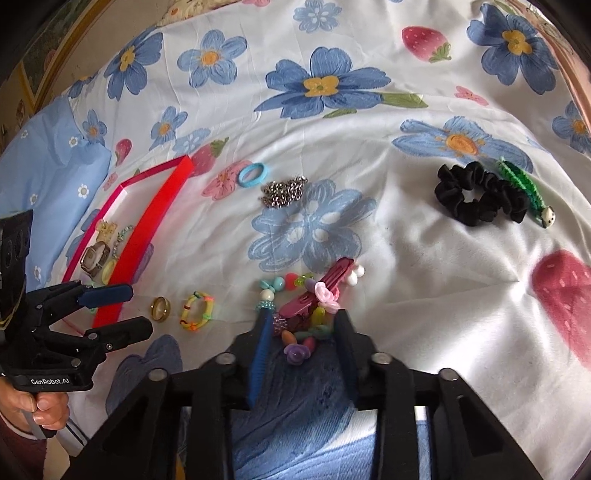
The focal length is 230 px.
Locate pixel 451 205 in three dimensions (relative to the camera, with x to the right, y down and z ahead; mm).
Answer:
(116, -27, 144)

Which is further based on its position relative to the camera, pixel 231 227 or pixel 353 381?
pixel 231 227

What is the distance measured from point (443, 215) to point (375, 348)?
124mm

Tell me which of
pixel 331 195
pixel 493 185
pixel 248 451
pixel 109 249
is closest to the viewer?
pixel 248 451

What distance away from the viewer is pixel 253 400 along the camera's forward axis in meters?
0.063

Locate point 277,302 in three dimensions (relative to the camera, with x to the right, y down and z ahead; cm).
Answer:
(-1.2, 3.9, 14.3)

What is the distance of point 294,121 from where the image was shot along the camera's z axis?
1.076ft

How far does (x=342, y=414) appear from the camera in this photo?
0.071m

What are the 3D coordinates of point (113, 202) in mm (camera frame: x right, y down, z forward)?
(-352, -80, 345)

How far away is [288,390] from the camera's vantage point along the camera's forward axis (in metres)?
0.098

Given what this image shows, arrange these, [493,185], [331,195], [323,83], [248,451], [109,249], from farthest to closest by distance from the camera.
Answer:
[323,83] → [109,249] → [331,195] → [493,185] → [248,451]

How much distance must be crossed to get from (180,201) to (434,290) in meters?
0.310

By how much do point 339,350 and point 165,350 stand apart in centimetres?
12.7

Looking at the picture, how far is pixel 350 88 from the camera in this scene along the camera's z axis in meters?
0.369

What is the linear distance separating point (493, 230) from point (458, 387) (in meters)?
0.127

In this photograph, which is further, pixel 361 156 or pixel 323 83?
pixel 323 83

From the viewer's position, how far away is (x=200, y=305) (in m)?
0.154

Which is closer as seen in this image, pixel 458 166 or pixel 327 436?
pixel 327 436

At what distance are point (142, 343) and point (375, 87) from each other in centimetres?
49.9

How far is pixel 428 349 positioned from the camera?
7.9 centimetres

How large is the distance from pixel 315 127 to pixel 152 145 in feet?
1.610

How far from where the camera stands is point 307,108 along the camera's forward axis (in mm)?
362

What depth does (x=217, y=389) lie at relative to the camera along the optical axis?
5.8cm
